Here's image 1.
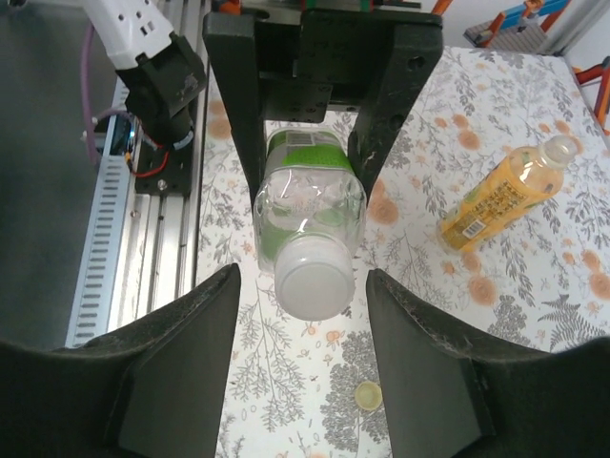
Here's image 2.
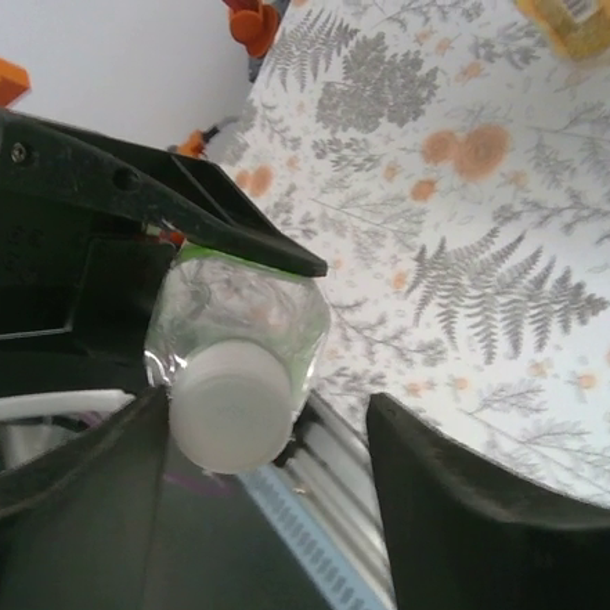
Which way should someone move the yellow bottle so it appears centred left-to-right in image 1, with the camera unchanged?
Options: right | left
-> left
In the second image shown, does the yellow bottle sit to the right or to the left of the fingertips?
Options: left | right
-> right
